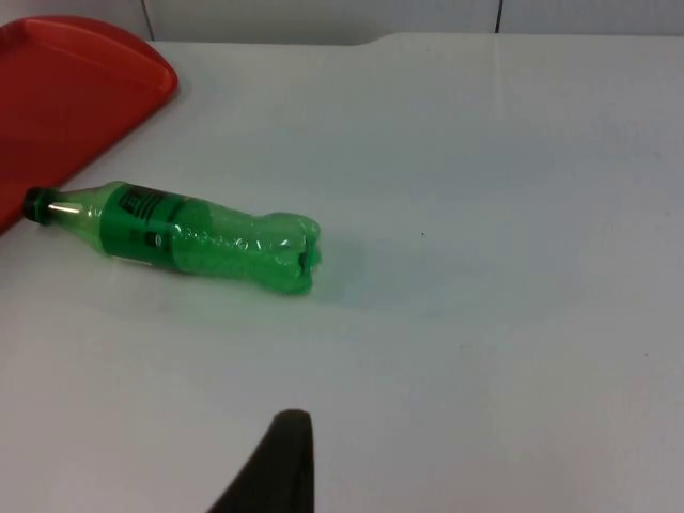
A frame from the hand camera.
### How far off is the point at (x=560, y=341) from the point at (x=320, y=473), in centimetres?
Close to 19.0 centimetres.

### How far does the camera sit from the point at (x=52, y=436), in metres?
0.425 metres from the camera.

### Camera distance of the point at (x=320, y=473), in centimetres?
I'd say 40.0 centimetres.

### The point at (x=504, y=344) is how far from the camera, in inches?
Looks like 17.9 inches.

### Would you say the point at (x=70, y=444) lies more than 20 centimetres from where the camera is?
Yes.

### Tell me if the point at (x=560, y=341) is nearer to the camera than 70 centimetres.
Yes.

